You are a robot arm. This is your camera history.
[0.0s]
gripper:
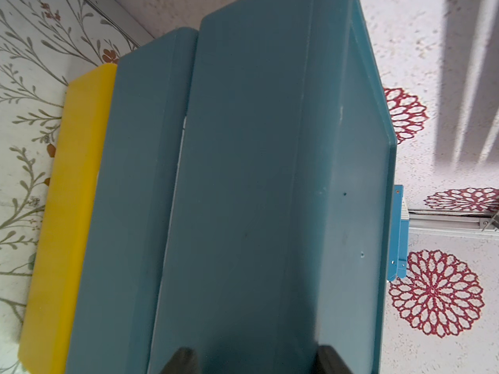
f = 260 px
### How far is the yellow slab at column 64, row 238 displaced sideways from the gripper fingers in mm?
My estimate is 125 millimetres left.

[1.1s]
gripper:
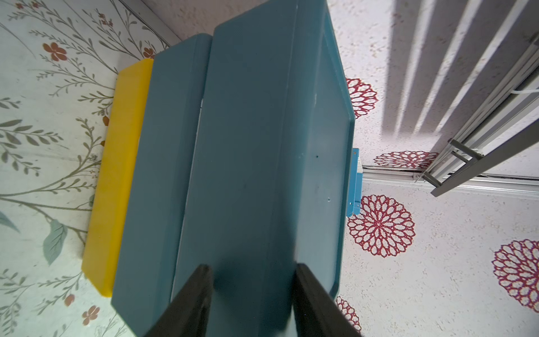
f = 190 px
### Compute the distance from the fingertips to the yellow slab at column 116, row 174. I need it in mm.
My estimate: 149 millimetres.

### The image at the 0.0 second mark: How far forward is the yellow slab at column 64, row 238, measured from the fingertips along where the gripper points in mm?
81 millimetres from the fingertips.

